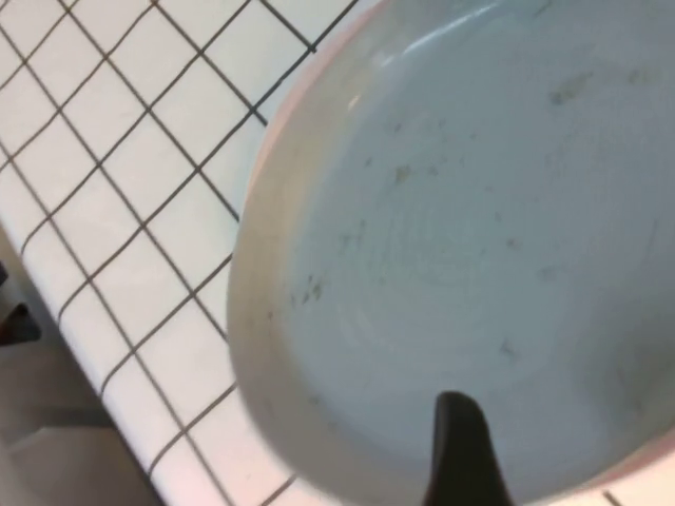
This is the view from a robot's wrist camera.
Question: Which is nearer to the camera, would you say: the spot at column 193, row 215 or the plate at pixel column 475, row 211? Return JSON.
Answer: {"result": "plate at pixel column 475, row 211"}

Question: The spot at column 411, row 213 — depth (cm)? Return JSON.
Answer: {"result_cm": 27.7}

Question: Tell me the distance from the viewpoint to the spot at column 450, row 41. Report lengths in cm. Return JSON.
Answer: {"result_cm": 27.8}

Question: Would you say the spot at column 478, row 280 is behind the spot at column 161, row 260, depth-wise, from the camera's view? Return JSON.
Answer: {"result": false}

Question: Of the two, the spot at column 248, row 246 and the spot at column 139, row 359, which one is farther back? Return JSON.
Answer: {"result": "spot at column 139, row 359"}

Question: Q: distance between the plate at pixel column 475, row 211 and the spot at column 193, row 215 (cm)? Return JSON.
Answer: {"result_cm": 16.1}

